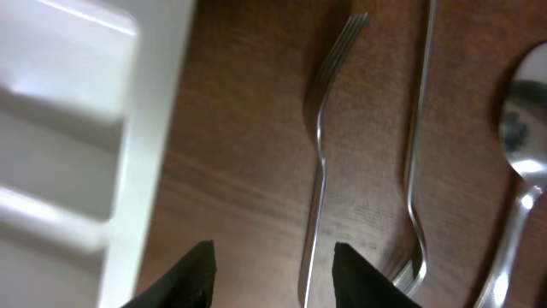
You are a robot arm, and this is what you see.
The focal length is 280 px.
Operator: Camera-to-fork at <319, 162> range? Roughly is fine.
Robot: The fork at <319, 162> appears at a camera distance of 164mm.
Operator: What depth does the camera see the point at <125, 165> at? Roughly is fine.
Robot: The distance from the camera to the point at <125, 165> comes out to 176mm.
Operator: Please determine how far apart the large spoon at <522, 162> and the fork at <319, 162> are. Roughly is fine.
Robot: The fork at <319, 162> lies at a distance from the large spoon at <522, 162> of about 108mm.
Operator: Pick the farther one: the large spoon at <522, 162> or the point at <467, 283>.
Robot: Of the pair the large spoon at <522, 162> and the point at <467, 283>, the one farther out is the point at <467, 283>.
Operator: how far away is the point at <249, 32> from the camera in this shot
Roughly is fine.
Robot: The point at <249, 32> is at a depth of 145mm.
Operator: i need the depth for the point at <510, 232>
Roughly is fine.
Robot: From the viewpoint of this photo, the point at <510, 232> is 162mm away.
Operator: Between the point at <467, 283> and the point at <125, 165>, how far is it? Roughly is fine.
Robot: The real-world distance between the point at <125, 165> and the point at <467, 283> is approximately 233mm.
